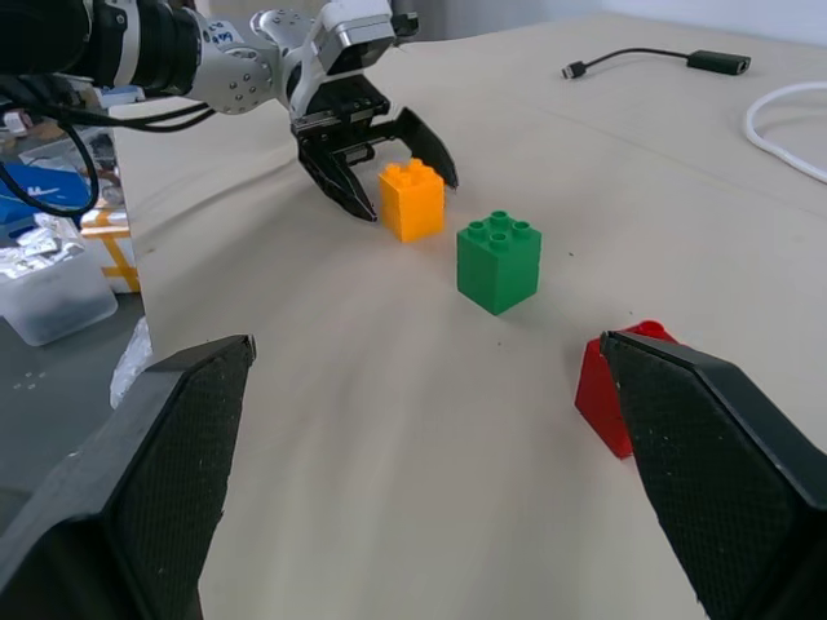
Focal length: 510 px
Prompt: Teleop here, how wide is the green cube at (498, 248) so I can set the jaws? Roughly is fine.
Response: Just about 4 cm.

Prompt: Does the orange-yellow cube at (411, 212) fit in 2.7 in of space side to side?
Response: Yep.

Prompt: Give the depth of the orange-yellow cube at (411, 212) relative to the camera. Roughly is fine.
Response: Depth: 32 cm.

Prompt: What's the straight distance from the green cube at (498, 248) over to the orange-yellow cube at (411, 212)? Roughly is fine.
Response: About 9 cm apart.

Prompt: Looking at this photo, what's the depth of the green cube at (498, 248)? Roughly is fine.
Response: 25 cm or so.

